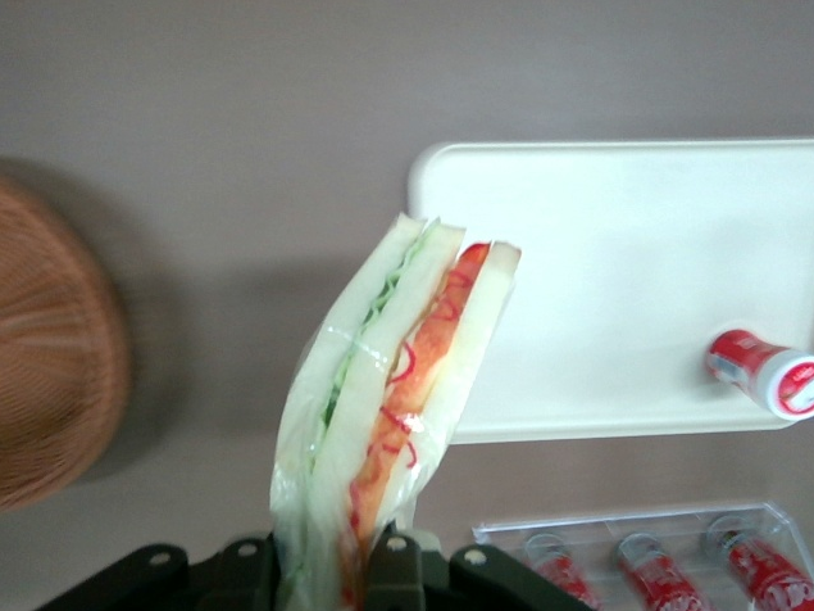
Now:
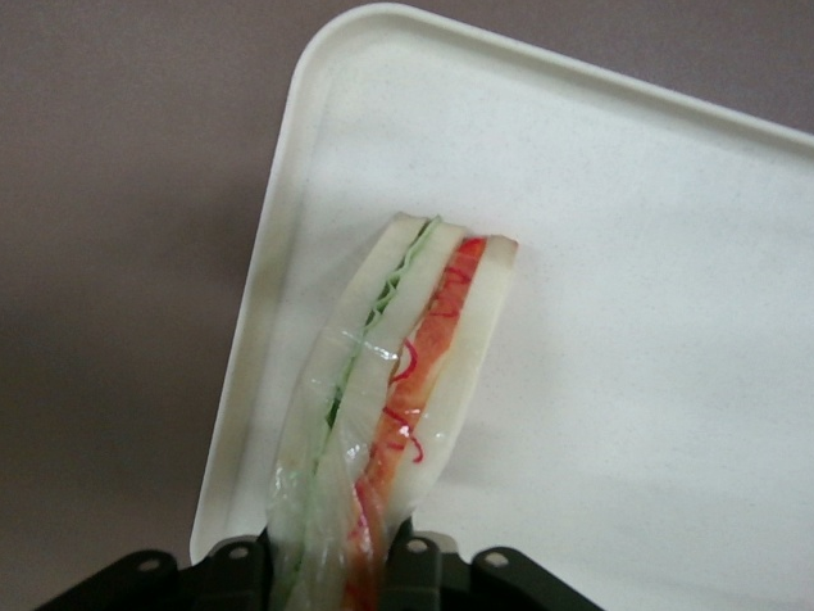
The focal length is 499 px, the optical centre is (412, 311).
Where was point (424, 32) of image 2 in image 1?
[469, 148]
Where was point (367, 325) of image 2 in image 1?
moved
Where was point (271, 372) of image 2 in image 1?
hidden
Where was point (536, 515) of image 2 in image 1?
[581, 341]
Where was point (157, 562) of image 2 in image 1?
on the gripper
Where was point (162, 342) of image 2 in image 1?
hidden
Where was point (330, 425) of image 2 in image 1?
moved
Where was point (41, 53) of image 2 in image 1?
[300, 209]
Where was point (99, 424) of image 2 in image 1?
hidden
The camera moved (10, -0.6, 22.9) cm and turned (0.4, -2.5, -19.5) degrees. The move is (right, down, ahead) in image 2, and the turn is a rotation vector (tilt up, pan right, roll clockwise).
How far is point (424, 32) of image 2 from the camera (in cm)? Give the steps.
Same point in image 1: (469, 148)
Lens distortion: small
Without the rotation = (469, 148) rotated by (-0.4, 2.5, 19.5) degrees = (542, 183)
Parallax in y = 183 − 32 = 151 px
Pixels from centre = 183 − 311 = -128 px
Depth = (focal length × move down − pixels from centre × move ahead) / parallax = (499 × (-0.6) − (-128) × 22.9) / 151 = (-299.4 − (-2931.2)) / 151 = 2631.8 / 151 = 17.4 cm
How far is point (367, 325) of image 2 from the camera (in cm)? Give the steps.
Same point in image 1: it moved, so can't triangulate
Estimated depth ≈ 14.6 cm
